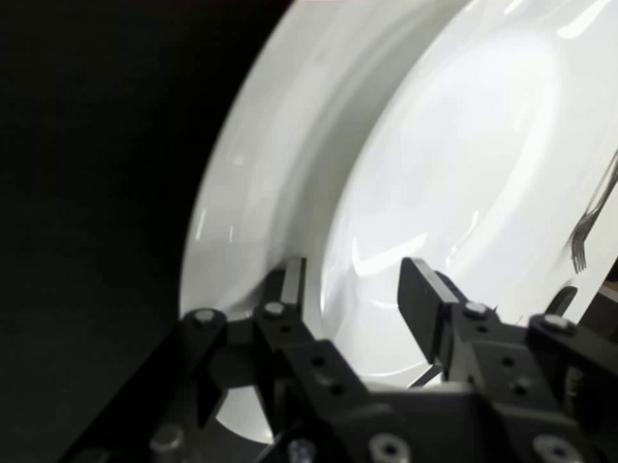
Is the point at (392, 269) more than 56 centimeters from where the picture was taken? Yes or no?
No.

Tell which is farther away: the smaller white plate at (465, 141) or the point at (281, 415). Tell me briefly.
Farther: the smaller white plate at (465, 141)

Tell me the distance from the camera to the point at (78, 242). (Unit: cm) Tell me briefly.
12.7 centimeters or so.

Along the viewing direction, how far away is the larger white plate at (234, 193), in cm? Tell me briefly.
About 13.1 centimeters.

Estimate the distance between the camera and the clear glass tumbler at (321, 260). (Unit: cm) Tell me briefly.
I don't see a clear glass tumbler.

